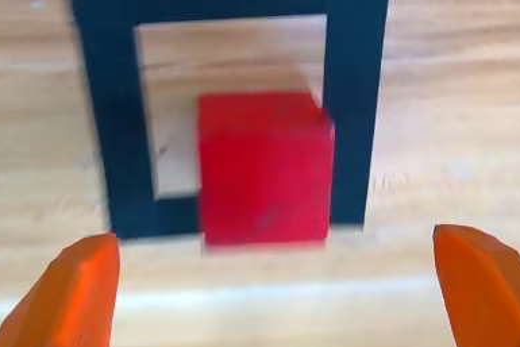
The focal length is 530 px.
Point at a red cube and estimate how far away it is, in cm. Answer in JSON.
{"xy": [265, 142], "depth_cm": 15.4}
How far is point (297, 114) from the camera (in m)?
0.166
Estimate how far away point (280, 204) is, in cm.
16.4
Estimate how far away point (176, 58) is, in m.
0.179
